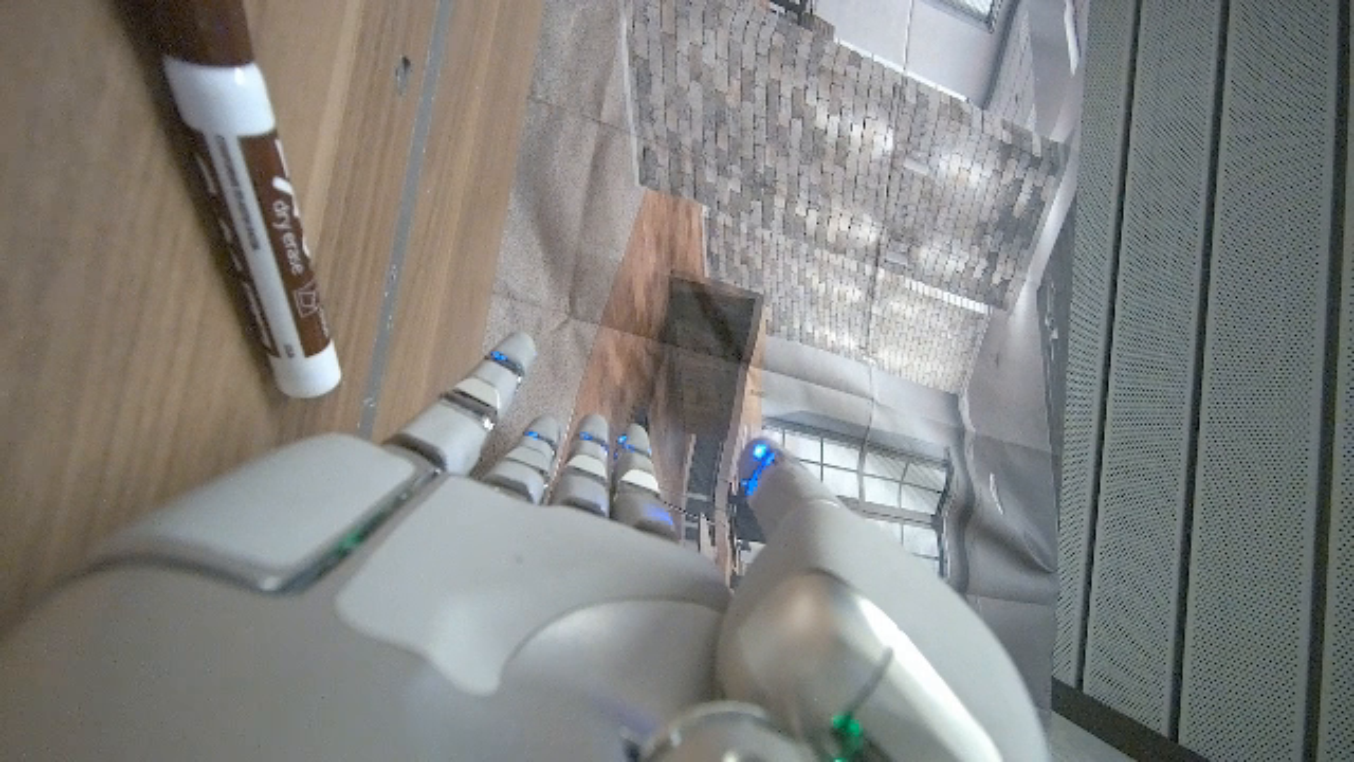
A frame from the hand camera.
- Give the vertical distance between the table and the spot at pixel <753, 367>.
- 31.5 cm
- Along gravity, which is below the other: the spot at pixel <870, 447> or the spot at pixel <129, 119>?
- The spot at pixel <129, 119>
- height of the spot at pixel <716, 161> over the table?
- 23.0 cm
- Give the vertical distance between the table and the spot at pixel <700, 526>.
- 27.2 cm
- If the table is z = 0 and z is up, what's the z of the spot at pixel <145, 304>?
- 0.0 cm
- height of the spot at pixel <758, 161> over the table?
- 28.7 cm
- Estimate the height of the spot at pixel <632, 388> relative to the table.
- 16.7 cm
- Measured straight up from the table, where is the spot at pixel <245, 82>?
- 1.6 cm
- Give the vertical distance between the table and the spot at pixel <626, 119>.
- 11.0 cm
